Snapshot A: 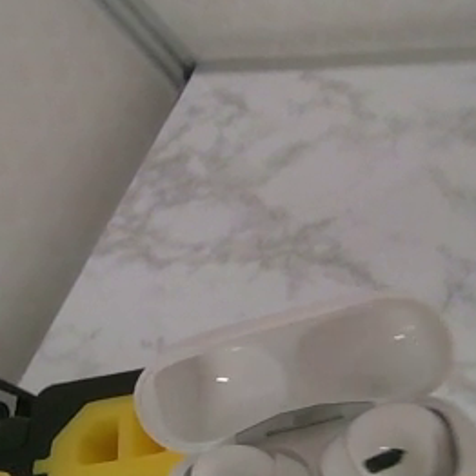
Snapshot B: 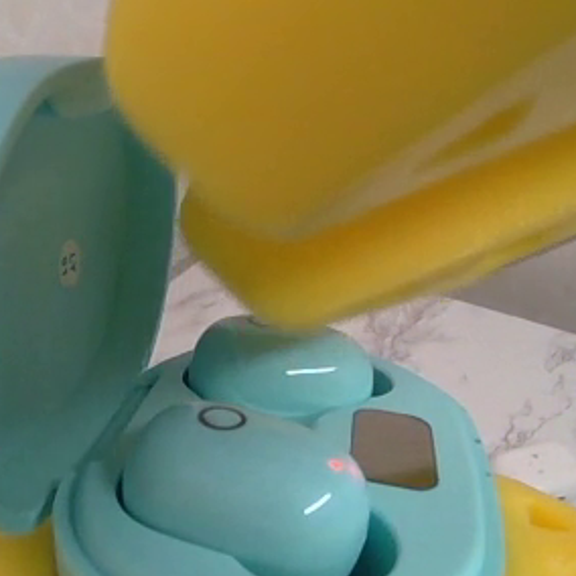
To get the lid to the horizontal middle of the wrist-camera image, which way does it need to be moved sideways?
right
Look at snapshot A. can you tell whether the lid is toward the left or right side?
right
